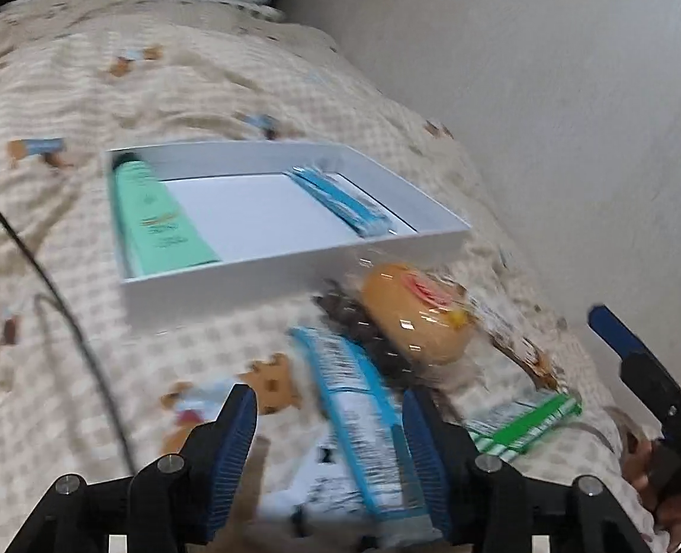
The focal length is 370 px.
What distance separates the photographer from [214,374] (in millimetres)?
155

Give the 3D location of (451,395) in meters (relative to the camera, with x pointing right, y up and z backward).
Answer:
(0.065, -0.068, -0.196)

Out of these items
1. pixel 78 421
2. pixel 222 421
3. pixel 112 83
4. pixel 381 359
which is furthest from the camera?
pixel 112 83

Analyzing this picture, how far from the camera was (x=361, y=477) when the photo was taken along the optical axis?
0.11m

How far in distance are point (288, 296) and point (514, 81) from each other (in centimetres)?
70.9

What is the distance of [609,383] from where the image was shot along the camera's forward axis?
0.52 m

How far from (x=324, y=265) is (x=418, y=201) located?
16.3cm

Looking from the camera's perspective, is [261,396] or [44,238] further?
[44,238]

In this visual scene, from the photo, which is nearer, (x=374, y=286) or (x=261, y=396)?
(x=261, y=396)

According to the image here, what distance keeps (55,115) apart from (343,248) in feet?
1.20

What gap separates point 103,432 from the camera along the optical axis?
0.13 meters

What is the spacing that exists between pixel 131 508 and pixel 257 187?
32.1 cm

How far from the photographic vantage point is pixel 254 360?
168mm

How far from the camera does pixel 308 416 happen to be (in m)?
0.17

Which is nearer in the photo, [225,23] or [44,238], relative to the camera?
[44,238]

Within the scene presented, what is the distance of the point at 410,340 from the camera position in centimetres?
17.5

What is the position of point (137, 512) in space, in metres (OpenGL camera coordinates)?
(-0.039, -0.045, -0.051)

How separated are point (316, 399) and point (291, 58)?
0.54 m

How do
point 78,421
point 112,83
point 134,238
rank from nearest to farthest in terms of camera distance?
point 78,421
point 134,238
point 112,83

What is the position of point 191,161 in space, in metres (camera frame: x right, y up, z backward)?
(-0.140, 0.111, -0.314)

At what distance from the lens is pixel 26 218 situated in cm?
24.0

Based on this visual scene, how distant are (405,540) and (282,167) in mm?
359

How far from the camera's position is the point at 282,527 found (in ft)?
0.35
